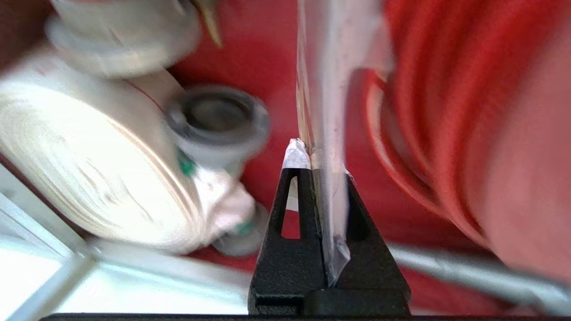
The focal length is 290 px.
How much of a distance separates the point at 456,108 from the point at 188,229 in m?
0.32

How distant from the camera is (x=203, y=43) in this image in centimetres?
29.8

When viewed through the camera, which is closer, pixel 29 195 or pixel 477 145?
pixel 477 145

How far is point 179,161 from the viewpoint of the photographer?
11.82 inches

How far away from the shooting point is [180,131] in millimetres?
274

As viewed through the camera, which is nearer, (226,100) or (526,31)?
(526,31)

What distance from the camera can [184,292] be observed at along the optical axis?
0.39 metres

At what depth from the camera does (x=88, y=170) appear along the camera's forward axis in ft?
0.99

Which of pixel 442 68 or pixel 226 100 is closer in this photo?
pixel 442 68

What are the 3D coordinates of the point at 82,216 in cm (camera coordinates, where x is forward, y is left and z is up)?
(37.0, 26.4, -7.0)

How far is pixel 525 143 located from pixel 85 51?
0.29 meters

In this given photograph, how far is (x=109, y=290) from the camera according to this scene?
39.2 centimetres

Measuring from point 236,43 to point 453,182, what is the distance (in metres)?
0.23

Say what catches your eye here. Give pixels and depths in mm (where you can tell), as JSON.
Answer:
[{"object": "inspection card", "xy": [328, 88]}, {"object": "fire hydrant cabinet", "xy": [267, 49], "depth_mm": 295}]

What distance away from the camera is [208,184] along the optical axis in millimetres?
328

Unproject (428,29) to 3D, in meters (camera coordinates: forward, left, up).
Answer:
(0.189, -0.091, 0.086)

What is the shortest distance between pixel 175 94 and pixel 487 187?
29.1cm

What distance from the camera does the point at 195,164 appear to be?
0.31 m
